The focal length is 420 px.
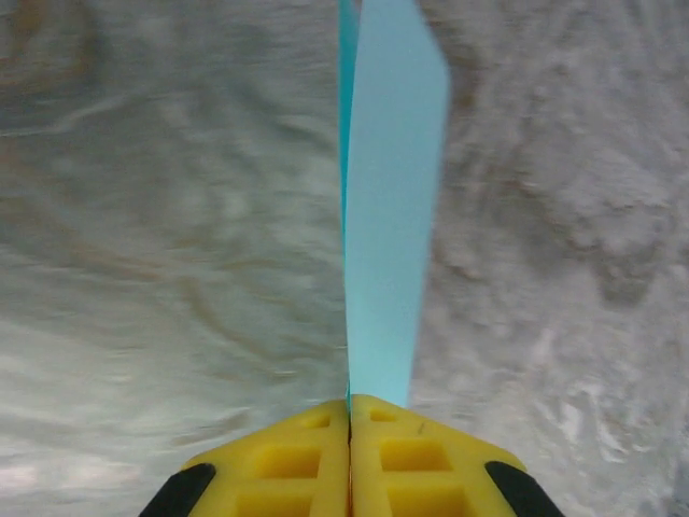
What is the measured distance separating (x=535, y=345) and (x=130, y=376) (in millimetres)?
208

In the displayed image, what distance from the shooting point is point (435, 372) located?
192mm

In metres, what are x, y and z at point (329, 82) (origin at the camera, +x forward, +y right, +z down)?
(0.148, -0.006, -0.062)

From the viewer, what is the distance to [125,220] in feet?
0.377

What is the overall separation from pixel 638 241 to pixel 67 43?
0.354 m

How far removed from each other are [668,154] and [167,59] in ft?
1.205

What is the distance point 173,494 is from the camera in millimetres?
57

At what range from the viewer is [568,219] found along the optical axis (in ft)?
0.812

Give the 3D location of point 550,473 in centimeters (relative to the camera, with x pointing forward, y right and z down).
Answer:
(26.2, 12.9, 13.5)

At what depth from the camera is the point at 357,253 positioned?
0.166 m

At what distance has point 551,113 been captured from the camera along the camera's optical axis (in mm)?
229

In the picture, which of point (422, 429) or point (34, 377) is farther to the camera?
point (34, 377)

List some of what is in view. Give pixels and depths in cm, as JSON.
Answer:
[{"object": "light-blue paper", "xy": [390, 215], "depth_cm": 17.3}]

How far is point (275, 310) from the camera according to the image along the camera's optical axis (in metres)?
0.143

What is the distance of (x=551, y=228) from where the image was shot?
0.780 feet

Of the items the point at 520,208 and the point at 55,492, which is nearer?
the point at 55,492

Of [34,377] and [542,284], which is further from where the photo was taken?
[542,284]

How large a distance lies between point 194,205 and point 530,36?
19.1 cm
